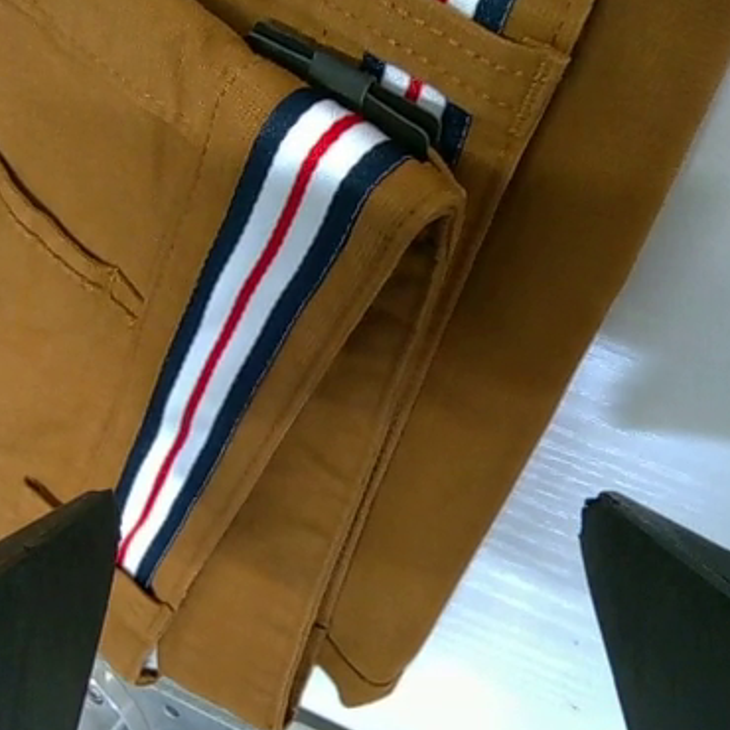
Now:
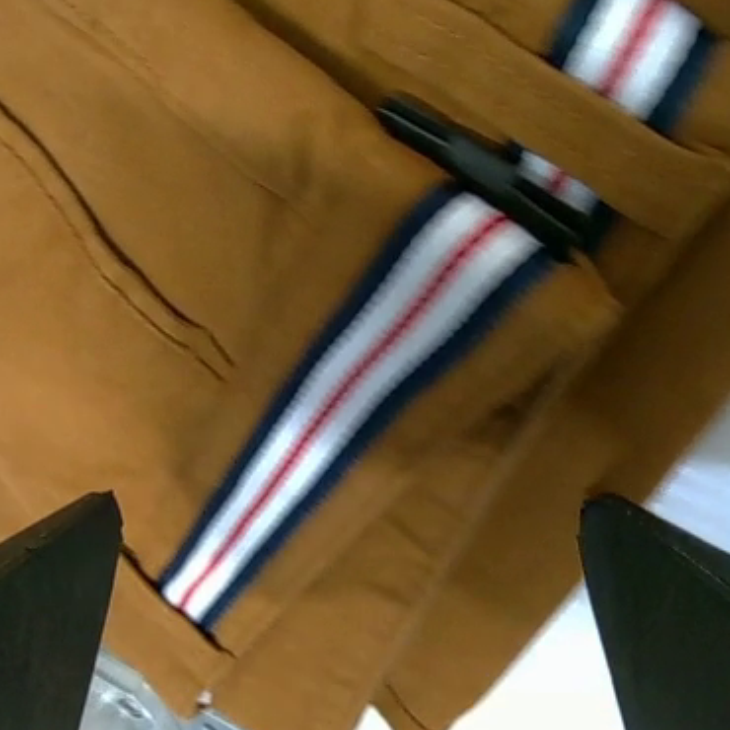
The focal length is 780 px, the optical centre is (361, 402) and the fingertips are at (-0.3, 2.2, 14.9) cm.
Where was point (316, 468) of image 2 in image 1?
[225, 393]
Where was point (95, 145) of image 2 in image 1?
[1, 91]
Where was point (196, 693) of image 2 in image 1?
[140, 653]
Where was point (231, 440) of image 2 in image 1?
[148, 377]
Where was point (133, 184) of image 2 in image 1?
[37, 127]
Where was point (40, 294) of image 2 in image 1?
out of view
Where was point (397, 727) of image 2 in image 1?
[341, 682]
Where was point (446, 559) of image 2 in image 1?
[360, 487]
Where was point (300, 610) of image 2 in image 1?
[230, 551]
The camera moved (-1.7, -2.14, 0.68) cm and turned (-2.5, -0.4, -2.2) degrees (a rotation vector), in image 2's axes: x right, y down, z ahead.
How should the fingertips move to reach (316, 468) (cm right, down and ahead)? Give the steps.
Match in image 1: (225, 393)
Lens distortion: small
With the camera's turn undone = (225, 393) rotated by (2.5, 0.4, 2.2) degrees = (231, 354)
Shift in y = 354 - 468 = -114 px
Pixels from centre = 354 - 402 = -48 px
Depth = (focal length × move down - pixels from centre × move ahead) / shift = (780 × (-2.14) - (-48) × 0.68) / (-114) = (-1669.2 - (-32.64)) / (-114) = -1636.56 / (-114) = 14.4 cm
Right of the camera = (x - centre x) × depth / focal length = (316 - 361) × 14.4 / 780 = -0.8 cm
Down from the camera = (y - centre y) × depth / focal length = (468 - 402) × 14.4 / 780 = 1.2 cm
Offset = (right, down, depth) - fingertips = (-0.8, 1.2, 14.4) - (-0.3, 2.2, 14.9) = (-0.5, -1.0, -0.5) cm
Between the fingers? yes
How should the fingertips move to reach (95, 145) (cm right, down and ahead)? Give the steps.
Match in image 1: (1, 91)
Lens distortion: small
With the camera's turn undone = (1, 91) rotated by (2.5, 0.4, 2.2) degrees = (14, 38)
Shift in y = 38 - 145 = -107 px
Pixels from centre = 38 - 402 = -364 px
Depth = (focal length × move down - pixels from centre × move ahead) / shift = (780 × (-2.14) - (-364) × 0.68) / (-107) = (-1669.2 - (-247.52)) / (-107) = -1421.68 / (-107) = 13.3 cm
Right of the camera = (x - centre x) × depth / focal length = (95 - 361) × 13.3 / 780 = -4.5 cm
Down from the camera = (y - centre y) × depth / focal length = (145 - 402) × 13.3 / 780 = -4.4 cm
Offset = (right, down, depth) - fingertips = (-4.5, -4.4, 13.3) - (-0.3, 2.2, 14.9) = (-4.2, -6.6, -1.6) cm
Between the fingers? no
